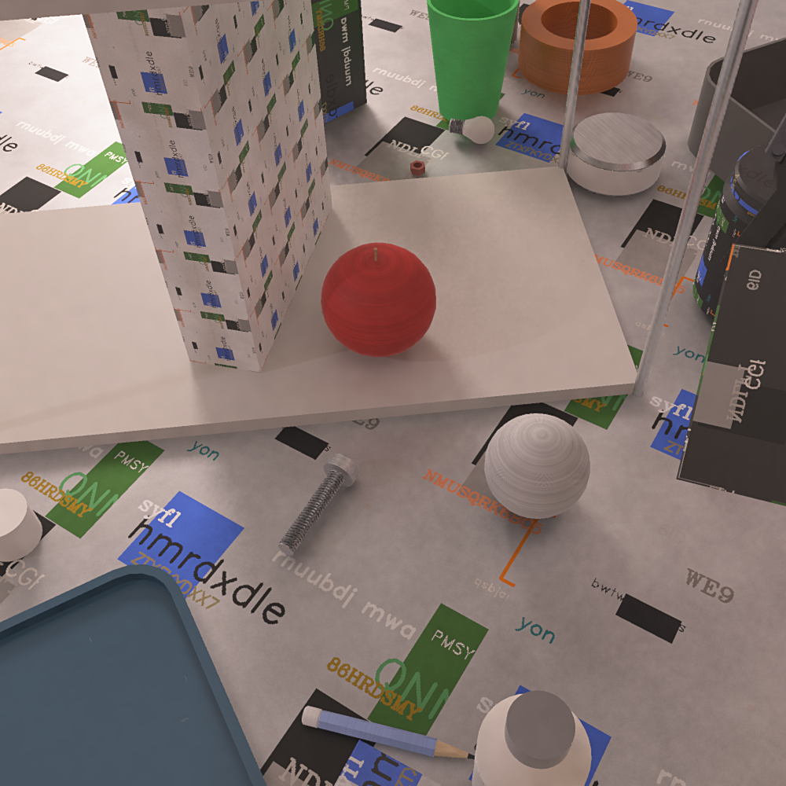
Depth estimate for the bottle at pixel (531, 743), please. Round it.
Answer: ~15 inches
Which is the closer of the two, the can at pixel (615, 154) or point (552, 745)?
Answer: point (552, 745)
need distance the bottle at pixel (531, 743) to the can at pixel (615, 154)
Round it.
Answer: ~21 inches
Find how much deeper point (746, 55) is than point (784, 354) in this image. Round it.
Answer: ~21 inches
